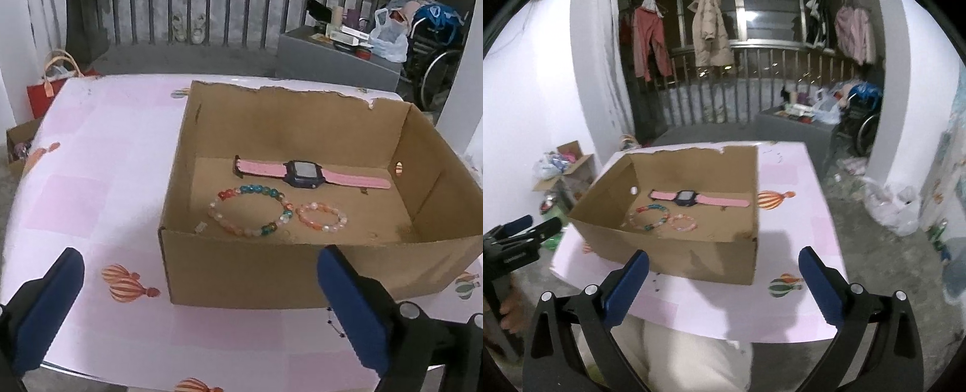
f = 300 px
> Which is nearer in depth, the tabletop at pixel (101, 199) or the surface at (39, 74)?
The tabletop at pixel (101, 199)
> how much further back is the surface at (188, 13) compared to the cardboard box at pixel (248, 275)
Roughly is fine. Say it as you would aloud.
One thousand seven hundred thirty-four millimetres
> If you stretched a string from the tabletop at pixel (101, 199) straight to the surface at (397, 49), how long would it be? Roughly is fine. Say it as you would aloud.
One thousand three hundred nine millimetres
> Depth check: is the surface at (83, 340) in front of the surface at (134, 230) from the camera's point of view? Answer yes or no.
Yes
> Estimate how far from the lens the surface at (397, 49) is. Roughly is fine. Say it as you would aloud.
One thousand seventy-five millimetres
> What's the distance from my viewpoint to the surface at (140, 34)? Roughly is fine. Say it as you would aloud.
Two thousand thirty millimetres
